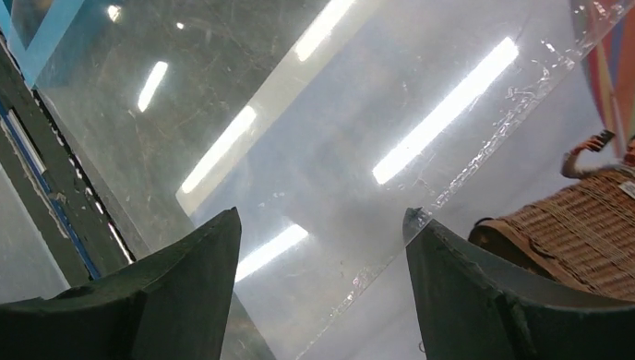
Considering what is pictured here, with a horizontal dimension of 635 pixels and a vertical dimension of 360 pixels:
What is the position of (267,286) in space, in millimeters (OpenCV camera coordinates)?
(-28, 59, 222)

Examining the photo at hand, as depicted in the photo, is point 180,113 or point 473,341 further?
point 180,113

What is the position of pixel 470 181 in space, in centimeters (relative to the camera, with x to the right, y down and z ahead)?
(5.7, 0.0, 14.7)

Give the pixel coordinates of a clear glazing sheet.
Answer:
[352, 89]

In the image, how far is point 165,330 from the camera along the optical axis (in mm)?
82

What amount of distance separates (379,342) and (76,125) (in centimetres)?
27.3

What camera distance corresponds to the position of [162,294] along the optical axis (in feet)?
0.263

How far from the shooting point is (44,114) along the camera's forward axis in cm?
33.4

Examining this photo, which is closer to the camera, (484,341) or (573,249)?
(484,341)

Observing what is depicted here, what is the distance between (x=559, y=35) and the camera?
12.0 centimetres

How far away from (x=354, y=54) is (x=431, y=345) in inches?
4.32

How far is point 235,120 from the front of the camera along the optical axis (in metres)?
0.203

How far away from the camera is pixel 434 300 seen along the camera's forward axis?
108 mm

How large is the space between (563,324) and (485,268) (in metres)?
0.039

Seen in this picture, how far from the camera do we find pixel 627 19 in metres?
0.111

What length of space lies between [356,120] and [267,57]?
0.190ft

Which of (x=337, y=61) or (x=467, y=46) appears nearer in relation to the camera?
(x=467, y=46)

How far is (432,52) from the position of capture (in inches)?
5.63
